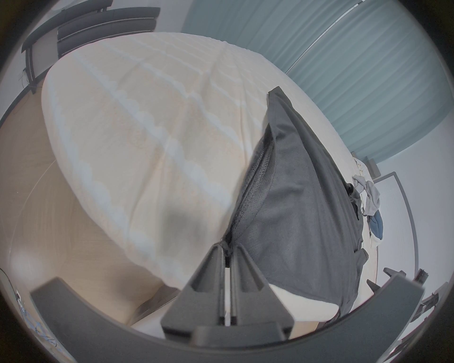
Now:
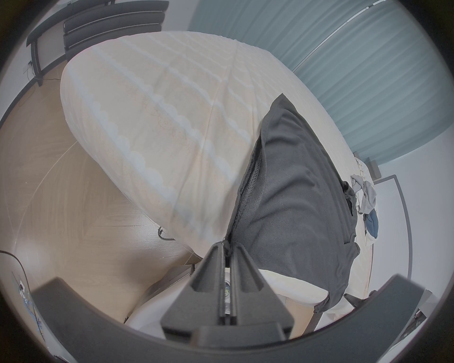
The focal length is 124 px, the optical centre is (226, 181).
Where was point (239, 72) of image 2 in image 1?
[226, 67]
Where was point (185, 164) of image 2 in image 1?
[139, 174]
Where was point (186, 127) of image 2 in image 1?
[148, 124]
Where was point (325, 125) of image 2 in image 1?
[322, 125]
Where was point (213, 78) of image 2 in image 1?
[193, 71]
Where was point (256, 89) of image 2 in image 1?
[245, 83]
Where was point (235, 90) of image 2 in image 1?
[219, 83]
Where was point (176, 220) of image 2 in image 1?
[132, 252]
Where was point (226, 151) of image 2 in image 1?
[201, 154]
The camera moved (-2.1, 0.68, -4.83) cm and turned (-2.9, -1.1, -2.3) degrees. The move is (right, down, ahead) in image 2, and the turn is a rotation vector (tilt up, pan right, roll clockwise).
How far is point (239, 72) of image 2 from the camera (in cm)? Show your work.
Same point in image 1: (226, 67)
Lens distortion: too large to triangulate
Depth by eye ~ 27.6 cm
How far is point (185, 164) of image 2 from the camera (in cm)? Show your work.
Same point in image 1: (139, 174)
Lens distortion: too large to triangulate
Depth by eye ~ 13.7 cm
